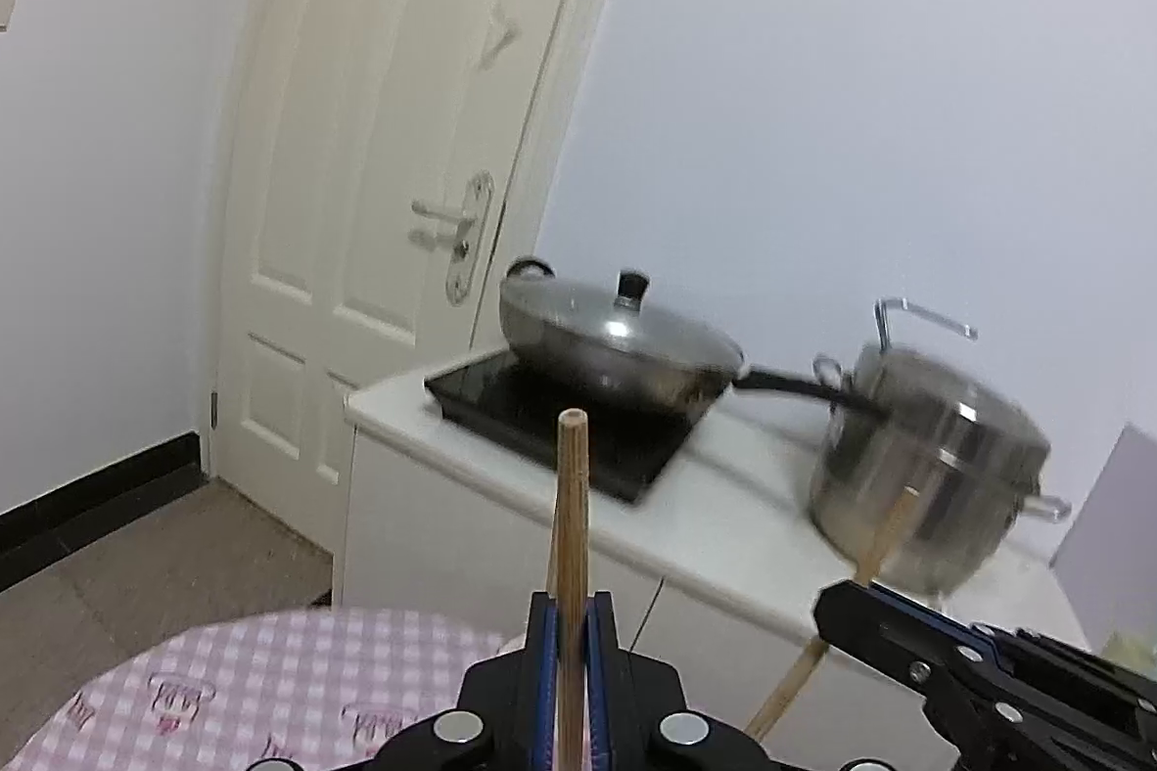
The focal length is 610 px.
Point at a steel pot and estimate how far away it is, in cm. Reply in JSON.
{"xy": [955, 441], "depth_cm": 52.5}
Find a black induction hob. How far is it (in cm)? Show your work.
Location: (493, 396)
Opposite edges: (431, 377), (667, 462)
Apparent span = sqrt((667 - 431)^2 + (462 - 377)^2) = 251 px
Physical span: about 27.9 cm
Depth = focal length * physical span / apparent span = 610 * 27.9 / 251 = 67.8 cm
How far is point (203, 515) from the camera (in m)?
1.48
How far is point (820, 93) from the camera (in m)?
0.75
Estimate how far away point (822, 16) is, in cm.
69.4
